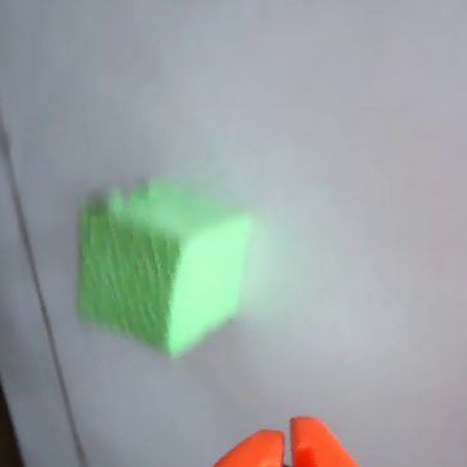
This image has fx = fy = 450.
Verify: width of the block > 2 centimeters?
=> Yep.
